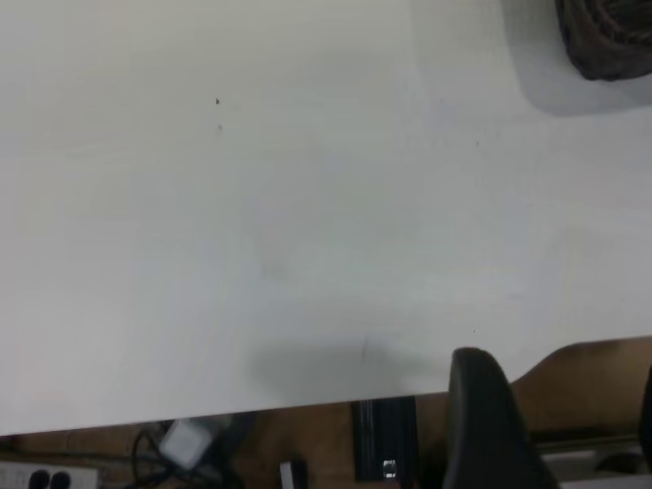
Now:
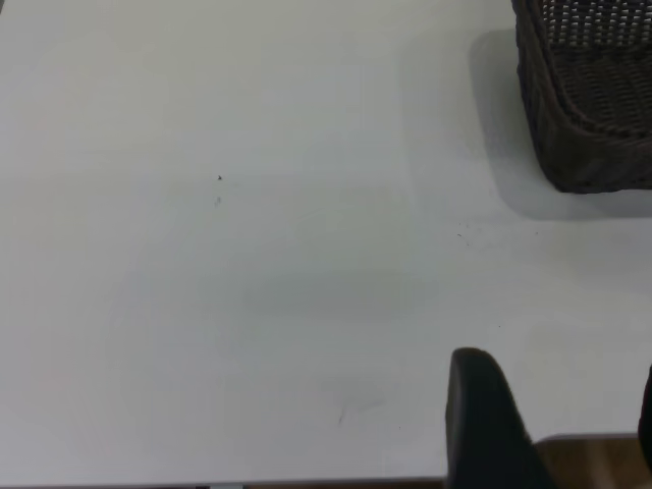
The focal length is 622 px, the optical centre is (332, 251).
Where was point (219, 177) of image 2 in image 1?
[217, 101]
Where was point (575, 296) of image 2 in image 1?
[597, 201]
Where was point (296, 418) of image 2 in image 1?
[324, 347]
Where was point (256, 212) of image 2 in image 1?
[260, 136]
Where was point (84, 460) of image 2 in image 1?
[137, 399]
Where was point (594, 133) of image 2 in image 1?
[625, 44]
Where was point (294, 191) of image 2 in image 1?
[298, 106]
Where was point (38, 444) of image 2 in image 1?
[93, 388]
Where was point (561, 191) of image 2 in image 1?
[589, 79]
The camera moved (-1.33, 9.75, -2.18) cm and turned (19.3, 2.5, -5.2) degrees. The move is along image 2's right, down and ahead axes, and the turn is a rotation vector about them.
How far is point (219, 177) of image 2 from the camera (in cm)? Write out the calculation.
In image 1: (217, 101)
Lens distortion: small
Corrected for the turn = (217, 101) rotated by (-19.3, -2.5, 5.2) degrees = (196, 302)
Disparity in y = 302 − 177 = 125 px
Pixels from centre = 302 − 251 = 51 px
Depth = (focal length × move down − pixels from centre × move ahead) ÷ disparity = (622 × 9.75 − 51 × (-2.18)) ÷ 125 = (6064.5 − (-111.18)) ÷ 125 = 6175.68 ÷ 125 = 49.4 cm
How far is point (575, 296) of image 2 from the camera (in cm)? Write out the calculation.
In image 1: (597, 201)
Lens distortion: small
Corrected for the turn = (597, 201) rotated by (-19.3, -2.5, 5.2) degrees = (568, 437)
Disparity in y = 437 − 296 = 141 px
Pixels from centre = 437 − 251 = 186 px
Depth = (focal length × move down − pixels from centre × move ahead) ÷ disparity = (622 × 9.75 − 186 × (-2.18)) ÷ 141 = (6064.5 − (-405.48)) ÷ 141 = 6469.98 ÷ 141 = 45.9 cm
